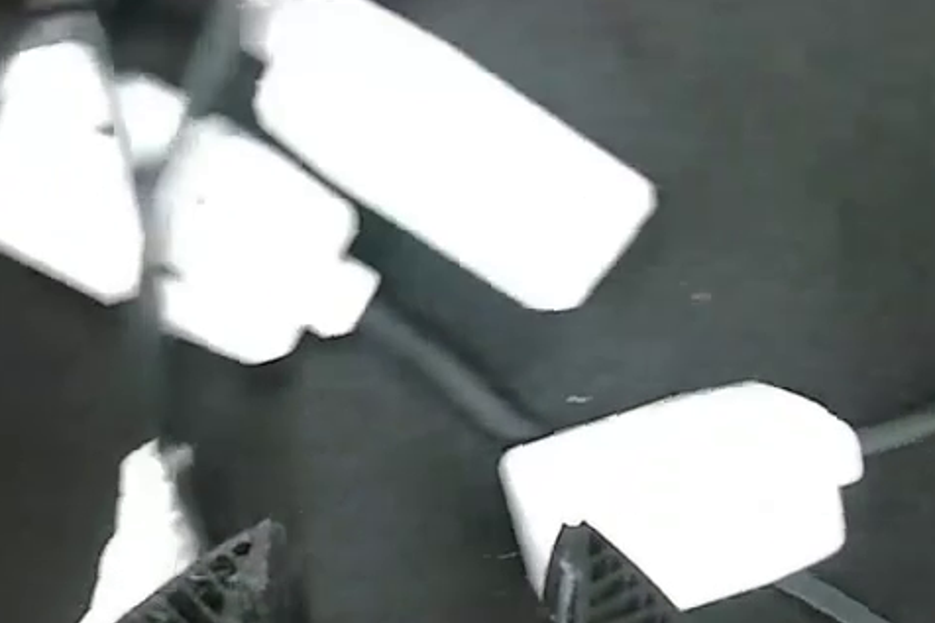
A grasp on the plug requires a jaw opening of about 3.3 centimetres.
Straight-line distance, the large white socket at (452, 146) to the white block at (682, 490): 6.4 centimetres.
